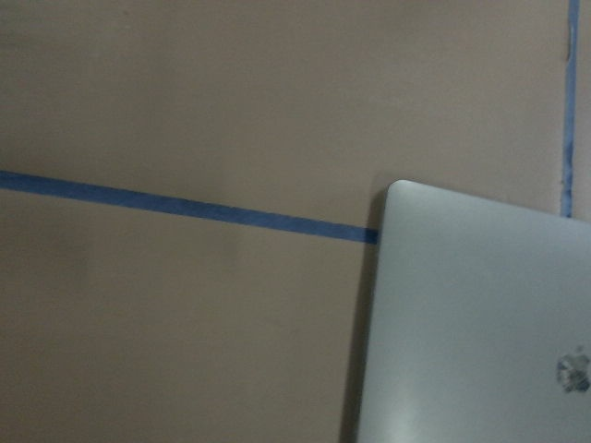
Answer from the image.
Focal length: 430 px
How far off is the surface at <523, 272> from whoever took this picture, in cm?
30.3 cm
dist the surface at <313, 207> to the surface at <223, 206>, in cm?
5.7 cm
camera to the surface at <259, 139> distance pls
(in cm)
26.9 cm
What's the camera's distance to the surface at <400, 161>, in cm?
29.2 cm
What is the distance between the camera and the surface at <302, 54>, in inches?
11.0 in
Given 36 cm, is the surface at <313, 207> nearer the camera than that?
yes
